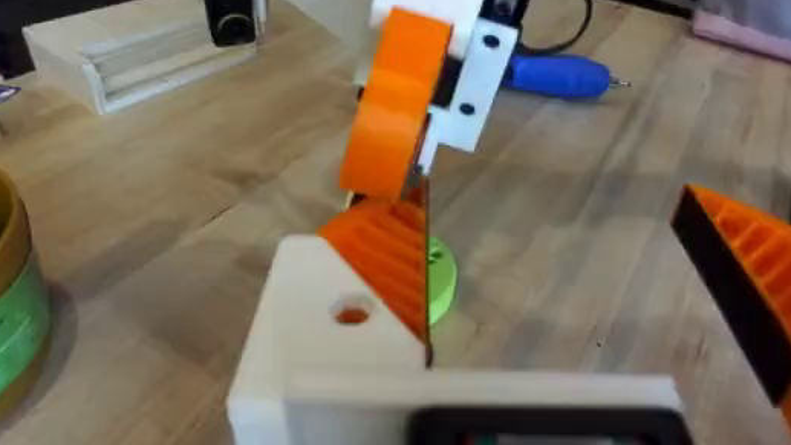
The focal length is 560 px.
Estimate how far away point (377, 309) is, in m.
0.109
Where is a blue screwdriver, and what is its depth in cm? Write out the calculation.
Location: (566, 77)
Opposite edges: (566, 55), (566, 98)
Apparent span = 98 - 55 = 43 px
Actual span ≈ 4.6 cm
Distance from the camera = focal length * actual span / apparent span = 560 * 4.6 / 43 = 59.9 cm
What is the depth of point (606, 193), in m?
0.492
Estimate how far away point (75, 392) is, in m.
0.307
